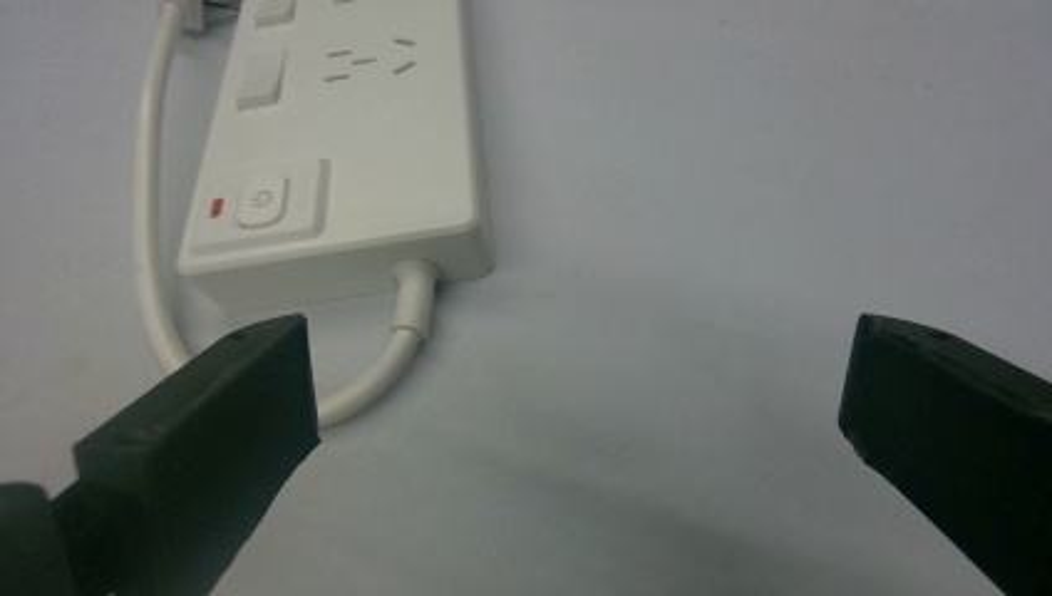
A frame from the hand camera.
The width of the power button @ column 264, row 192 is 1.3 centimeters.
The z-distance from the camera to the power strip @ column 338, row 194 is 15.6 centimeters.
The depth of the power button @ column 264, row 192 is 15.6 centimeters.
